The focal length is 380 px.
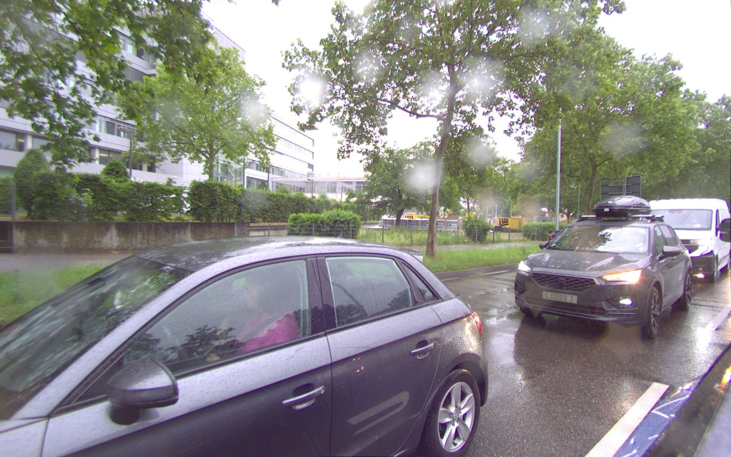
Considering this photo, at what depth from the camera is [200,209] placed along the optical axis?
57.0ft

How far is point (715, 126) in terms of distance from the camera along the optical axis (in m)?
34.5

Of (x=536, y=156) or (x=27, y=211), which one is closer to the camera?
(x=27, y=211)

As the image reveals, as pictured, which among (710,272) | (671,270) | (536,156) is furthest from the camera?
(536,156)

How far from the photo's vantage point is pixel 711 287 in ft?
30.5

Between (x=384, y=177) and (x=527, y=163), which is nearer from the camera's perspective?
(x=527, y=163)

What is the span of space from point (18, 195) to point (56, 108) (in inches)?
389

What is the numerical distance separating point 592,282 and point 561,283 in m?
0.39

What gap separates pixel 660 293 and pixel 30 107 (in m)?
10.8

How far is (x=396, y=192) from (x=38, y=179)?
2986 cm

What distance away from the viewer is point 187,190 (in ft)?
56.7

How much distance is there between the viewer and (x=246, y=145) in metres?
28.5

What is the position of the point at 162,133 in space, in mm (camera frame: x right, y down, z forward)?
(-14458, -6343, 27504)

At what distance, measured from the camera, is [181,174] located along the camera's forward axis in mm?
51529

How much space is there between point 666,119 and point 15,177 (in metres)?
28.8

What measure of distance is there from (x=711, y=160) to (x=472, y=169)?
3551 cm

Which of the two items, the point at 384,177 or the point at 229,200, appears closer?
the point at 229,200

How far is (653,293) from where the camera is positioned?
5.10 meters

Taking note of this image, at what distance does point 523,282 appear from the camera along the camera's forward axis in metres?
5.89

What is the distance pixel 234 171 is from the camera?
67.1 metres

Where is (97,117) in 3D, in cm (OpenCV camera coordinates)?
(-636, -249, 914)

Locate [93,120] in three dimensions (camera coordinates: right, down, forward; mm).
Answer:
(-5562, -2082, 7868)

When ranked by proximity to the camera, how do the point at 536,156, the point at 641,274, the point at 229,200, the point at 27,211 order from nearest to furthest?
the point at 641,274
the point at 27,211
the point at 229,200
the point at 536,156
